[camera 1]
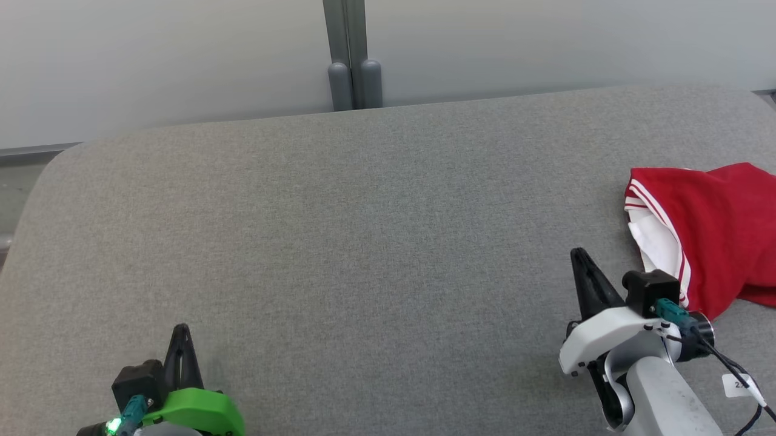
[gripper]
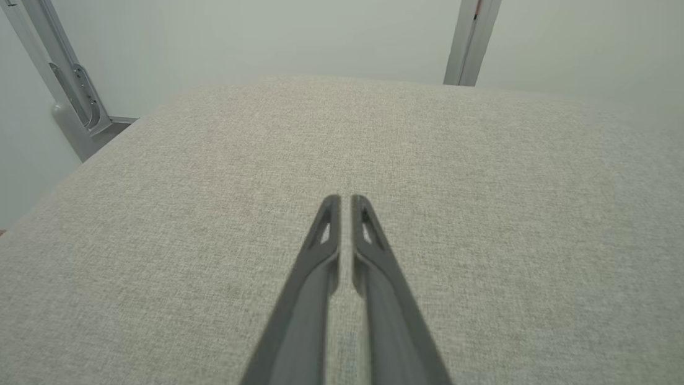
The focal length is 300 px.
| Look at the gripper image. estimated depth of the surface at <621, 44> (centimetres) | 58.0 |
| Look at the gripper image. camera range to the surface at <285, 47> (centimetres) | 68.8 |
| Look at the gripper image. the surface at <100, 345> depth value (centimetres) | 14.8 |
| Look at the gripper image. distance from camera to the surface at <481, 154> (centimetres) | 25.7 |
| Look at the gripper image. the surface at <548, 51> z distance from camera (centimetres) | 61.3 |
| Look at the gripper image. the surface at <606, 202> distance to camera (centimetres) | 21.4 |
